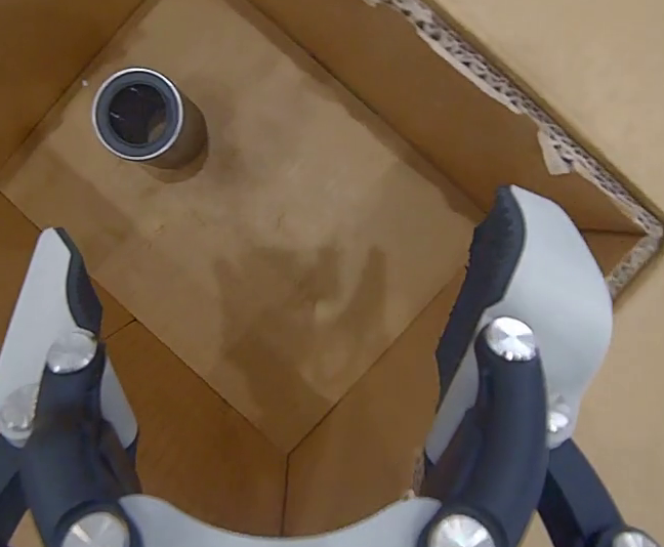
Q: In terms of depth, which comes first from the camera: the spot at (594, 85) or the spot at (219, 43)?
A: spot at (594, 85)
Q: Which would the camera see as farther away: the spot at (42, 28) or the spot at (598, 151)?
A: spot at (42, 28)
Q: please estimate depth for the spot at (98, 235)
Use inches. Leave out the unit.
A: 12.8
